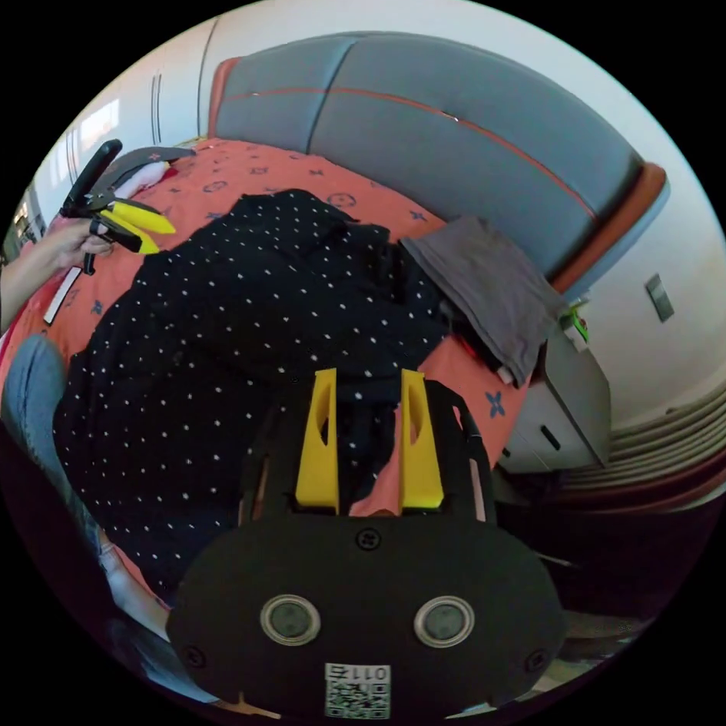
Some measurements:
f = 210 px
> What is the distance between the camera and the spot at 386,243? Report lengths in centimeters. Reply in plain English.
Close to 33.6 cm.
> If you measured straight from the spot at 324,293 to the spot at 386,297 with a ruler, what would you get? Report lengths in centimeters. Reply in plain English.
Just about 9.4 cm.
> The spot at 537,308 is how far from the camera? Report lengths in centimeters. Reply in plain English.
34.6 cm from the camera.
